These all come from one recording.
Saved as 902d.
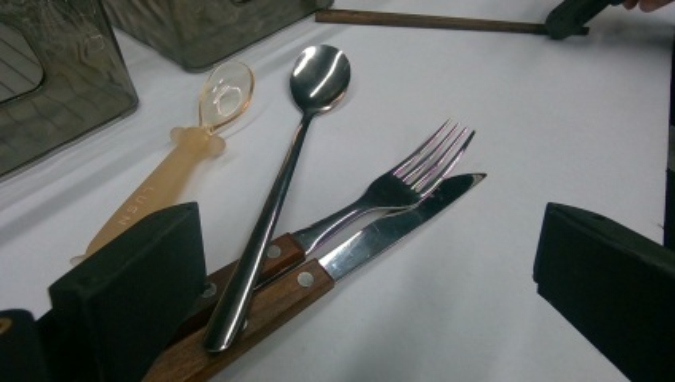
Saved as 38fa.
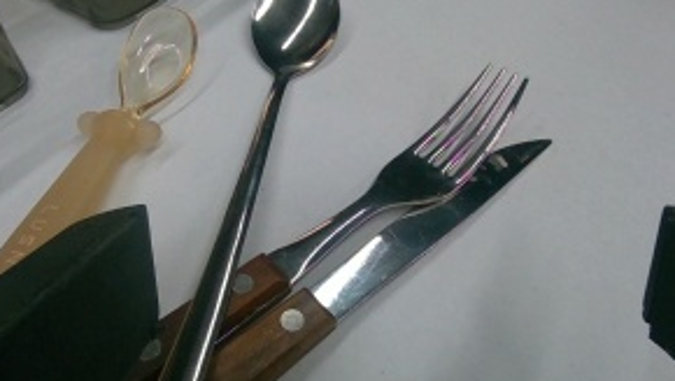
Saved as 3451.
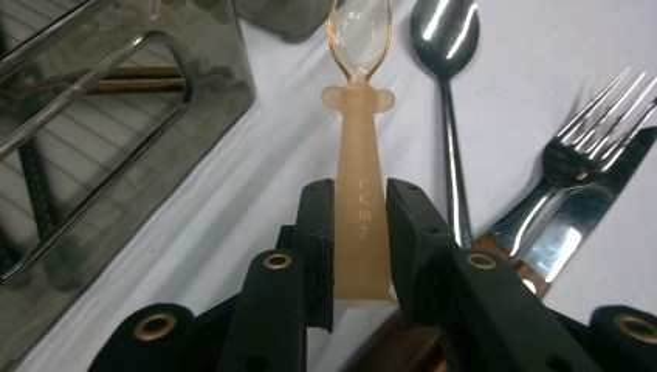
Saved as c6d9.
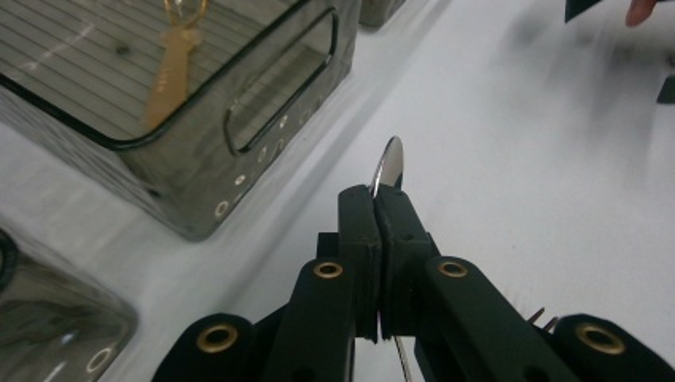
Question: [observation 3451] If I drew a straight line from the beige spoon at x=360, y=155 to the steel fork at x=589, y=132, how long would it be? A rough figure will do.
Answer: 5 inches.

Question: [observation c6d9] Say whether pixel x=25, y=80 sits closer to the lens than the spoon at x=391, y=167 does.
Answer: Nope.

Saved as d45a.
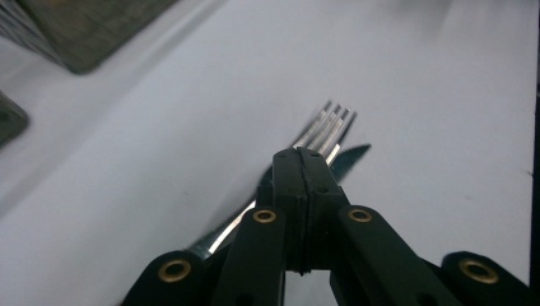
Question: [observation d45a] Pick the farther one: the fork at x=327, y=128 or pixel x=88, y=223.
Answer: The fork at x=327, y=128.

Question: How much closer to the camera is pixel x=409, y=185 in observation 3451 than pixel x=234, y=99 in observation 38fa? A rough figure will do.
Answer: 4 inches.

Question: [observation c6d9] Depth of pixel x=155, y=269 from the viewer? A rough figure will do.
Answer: 6 inches.

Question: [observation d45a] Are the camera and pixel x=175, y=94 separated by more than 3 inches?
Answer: Yep.

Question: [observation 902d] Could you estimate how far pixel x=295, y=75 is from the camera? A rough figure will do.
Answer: 8 inches.

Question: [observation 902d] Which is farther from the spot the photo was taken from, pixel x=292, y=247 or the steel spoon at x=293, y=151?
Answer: The steel spoon at x=293, y=151.

